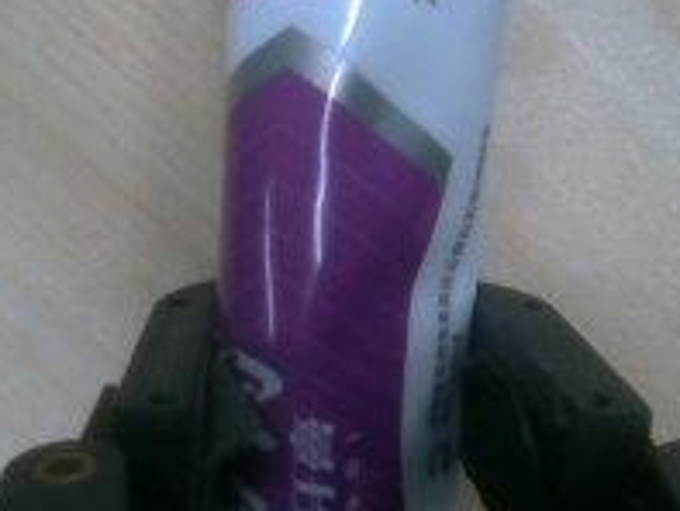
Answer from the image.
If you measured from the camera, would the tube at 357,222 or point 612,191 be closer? tube at 357,222
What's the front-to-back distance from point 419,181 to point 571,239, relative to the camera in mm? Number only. 37
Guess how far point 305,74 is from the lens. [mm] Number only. 74
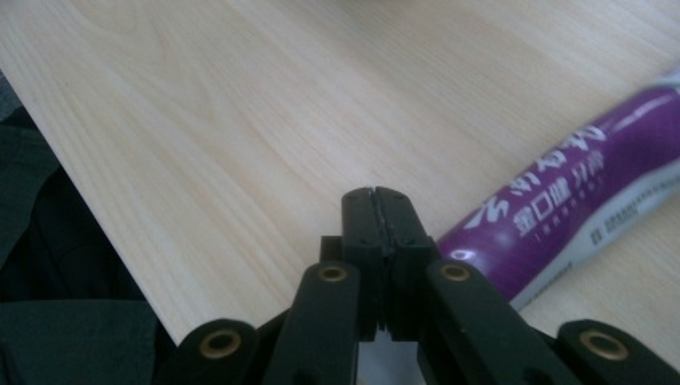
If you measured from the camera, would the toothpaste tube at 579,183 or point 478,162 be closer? toothpaste tube at 579,183
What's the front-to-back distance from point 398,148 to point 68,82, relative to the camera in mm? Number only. 27
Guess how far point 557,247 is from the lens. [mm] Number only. 114
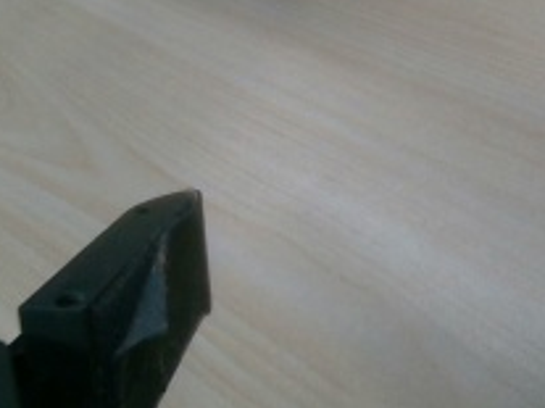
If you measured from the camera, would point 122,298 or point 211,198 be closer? point 122,298
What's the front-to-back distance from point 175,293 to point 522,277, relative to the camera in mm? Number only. 39
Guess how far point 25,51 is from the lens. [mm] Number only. 224
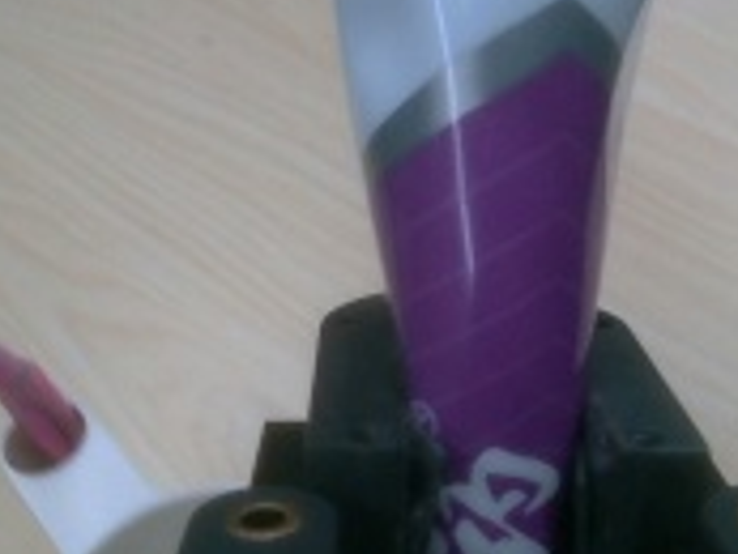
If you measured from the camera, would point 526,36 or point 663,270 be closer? point 526,36
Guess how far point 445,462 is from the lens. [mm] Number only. 79
